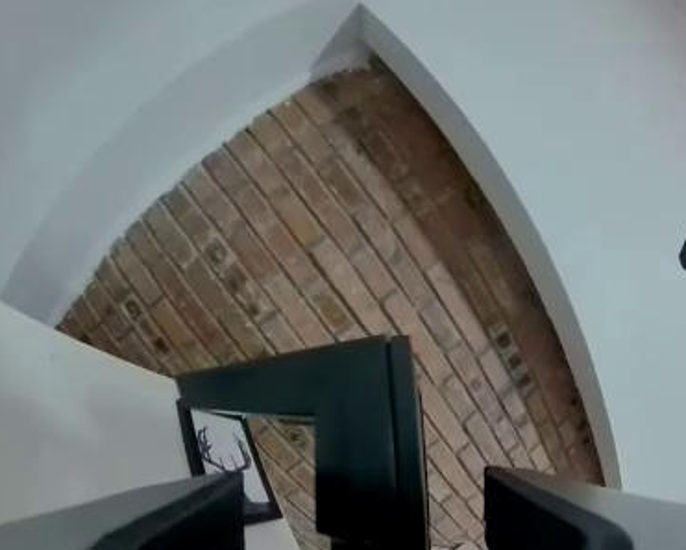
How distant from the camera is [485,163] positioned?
0.490 m

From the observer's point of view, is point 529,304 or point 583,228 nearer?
point 583,228

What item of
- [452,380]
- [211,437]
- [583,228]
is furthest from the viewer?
[452,380]

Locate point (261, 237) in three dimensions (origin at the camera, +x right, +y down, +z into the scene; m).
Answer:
(-0.167, -0.079, 0.579)

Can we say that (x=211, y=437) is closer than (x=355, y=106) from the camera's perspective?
Yes

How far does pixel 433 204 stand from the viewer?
0.600m

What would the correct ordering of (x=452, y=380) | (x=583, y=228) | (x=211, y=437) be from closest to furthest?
1. (x=211, y=437)
2. (x=583, y=228)
3. (x=452, y=380)

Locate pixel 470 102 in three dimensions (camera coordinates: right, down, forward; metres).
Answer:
(0.219, -0.319, 0.455)

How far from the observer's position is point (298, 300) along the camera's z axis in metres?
0.577

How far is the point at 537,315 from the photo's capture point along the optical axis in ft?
1.980

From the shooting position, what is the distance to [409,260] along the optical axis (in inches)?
23.39

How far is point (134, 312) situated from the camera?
0.558m

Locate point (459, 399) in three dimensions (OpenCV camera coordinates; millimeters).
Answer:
(280, 289, 585)

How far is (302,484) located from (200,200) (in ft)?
2.272

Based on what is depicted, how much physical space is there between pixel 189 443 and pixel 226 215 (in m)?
0.438

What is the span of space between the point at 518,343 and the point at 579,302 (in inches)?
7.49

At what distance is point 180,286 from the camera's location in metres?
0.565

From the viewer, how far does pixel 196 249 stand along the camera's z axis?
0.571 meters

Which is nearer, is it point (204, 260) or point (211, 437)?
point (211, 437)

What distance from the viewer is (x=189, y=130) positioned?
503mm

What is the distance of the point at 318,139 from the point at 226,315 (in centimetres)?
41.9

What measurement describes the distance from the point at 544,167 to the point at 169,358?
86.7cm

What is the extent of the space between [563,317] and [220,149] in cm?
82.3
